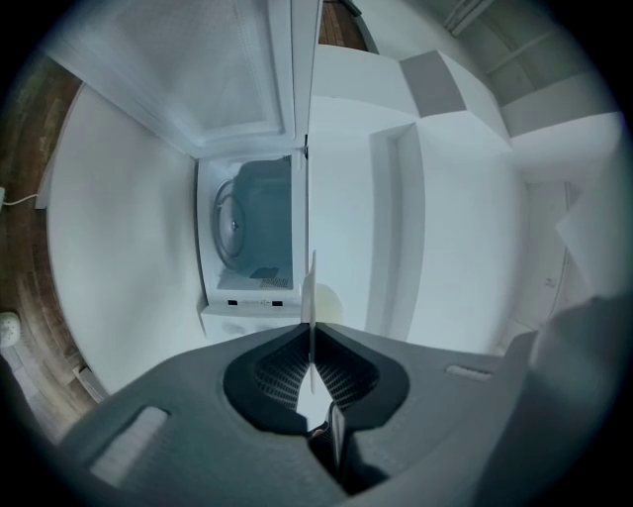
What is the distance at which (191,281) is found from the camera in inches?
10.65

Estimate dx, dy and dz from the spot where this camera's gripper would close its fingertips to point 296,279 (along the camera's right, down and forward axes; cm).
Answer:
(-4.4, 0.6, 19.1)

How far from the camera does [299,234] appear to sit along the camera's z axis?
0.943 ft

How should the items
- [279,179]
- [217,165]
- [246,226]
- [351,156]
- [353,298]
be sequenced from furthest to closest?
[353,298] > [351,156] > [246,226] > [279,179] > [217,165]

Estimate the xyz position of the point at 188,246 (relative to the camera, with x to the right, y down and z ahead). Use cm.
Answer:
(-27.0, -1.0, 26.6)

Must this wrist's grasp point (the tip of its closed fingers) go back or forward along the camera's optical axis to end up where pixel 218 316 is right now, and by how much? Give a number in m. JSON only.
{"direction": "forward", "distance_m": 0.161}

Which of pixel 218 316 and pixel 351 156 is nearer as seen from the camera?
pixel 218 316

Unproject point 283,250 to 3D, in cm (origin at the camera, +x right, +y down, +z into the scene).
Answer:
(-11.3, -0.3, 54.5)

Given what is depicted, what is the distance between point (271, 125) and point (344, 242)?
52.5 cm

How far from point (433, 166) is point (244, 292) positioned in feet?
2.62

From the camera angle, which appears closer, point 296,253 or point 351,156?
point 296,253

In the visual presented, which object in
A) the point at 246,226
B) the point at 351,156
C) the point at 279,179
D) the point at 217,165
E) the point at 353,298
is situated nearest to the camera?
the point at 217,165

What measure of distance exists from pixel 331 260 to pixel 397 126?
67.2cm

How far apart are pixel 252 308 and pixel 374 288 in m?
0.59

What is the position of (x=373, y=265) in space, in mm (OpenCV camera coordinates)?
(282, 72, 677)

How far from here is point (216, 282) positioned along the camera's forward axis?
0.973 ft

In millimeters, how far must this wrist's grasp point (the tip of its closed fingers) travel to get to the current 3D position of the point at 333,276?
568

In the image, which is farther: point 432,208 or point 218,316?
point 432,208

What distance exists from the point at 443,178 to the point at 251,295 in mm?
820

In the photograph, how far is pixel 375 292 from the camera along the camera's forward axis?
2.302 feet

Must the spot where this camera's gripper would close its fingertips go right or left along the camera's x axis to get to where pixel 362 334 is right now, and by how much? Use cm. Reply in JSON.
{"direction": "right", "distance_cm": 2.3}

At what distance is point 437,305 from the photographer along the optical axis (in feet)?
1.89

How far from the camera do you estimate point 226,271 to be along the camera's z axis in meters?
0.34

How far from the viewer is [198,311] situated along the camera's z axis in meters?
0.28

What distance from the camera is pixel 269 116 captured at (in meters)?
0.17

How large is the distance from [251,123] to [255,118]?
0.01 m

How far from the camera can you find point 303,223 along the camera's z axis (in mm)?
285
